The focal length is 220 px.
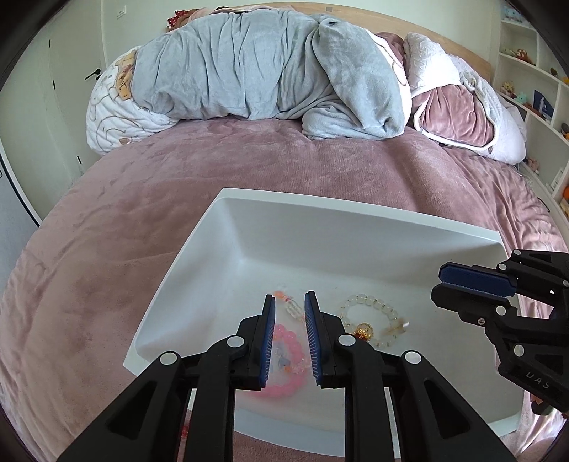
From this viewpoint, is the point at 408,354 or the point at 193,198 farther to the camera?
the point at 193,198

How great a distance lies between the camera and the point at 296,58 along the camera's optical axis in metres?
0.434

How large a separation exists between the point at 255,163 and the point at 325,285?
297 mm

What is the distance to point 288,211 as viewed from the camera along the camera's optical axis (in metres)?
0.191

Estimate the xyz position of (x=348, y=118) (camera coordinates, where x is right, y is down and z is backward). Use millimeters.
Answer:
(147, -303, -442)

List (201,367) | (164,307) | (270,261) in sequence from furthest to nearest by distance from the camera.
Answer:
(270,261) → (164,307) → (201,367)

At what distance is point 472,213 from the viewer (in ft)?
0.914

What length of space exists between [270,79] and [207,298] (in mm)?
602

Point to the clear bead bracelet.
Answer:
(370,313)

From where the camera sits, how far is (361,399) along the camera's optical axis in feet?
0.163

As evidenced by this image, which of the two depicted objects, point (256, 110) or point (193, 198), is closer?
point (193, 198)

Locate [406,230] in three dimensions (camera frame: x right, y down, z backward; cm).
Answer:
(10.2, -1.3, -16.6)

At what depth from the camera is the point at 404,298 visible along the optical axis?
218 mm

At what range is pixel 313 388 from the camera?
17.1cm

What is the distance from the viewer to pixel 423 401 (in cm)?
4.2

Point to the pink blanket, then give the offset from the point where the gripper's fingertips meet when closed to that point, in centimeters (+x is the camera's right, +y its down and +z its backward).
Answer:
(107, 249), offset (-30.1, -2.8, -14.5)

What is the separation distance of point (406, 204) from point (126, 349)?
1.448 feet

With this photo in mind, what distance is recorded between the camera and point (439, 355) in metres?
0.172

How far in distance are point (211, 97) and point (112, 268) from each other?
0.532 m

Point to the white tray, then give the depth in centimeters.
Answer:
(228,210), 20.9 centimeters
